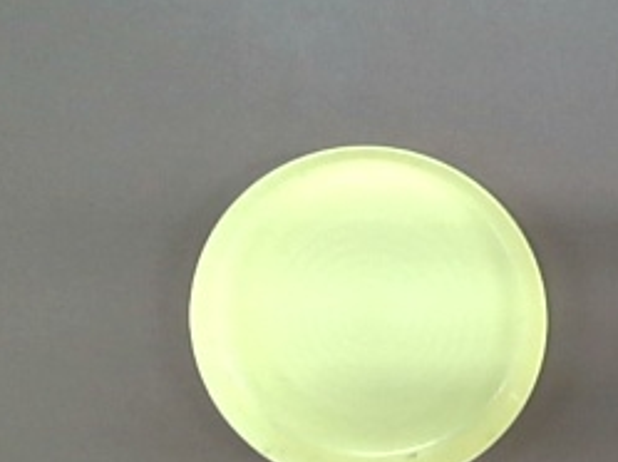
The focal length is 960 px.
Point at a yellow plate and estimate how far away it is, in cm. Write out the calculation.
Pixel: (366, 309)
Edge pixels: (189, 317), (544, 317)
Apparent span = 544 - 189 = 355 px
True span ≈ 18.6 cm
Depth = focal length · true span / apparent span = 960 · 18.6 / 355 = 50.3 cm
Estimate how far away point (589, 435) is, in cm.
53.4
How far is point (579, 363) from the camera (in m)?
0.524
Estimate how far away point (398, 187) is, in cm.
49.6
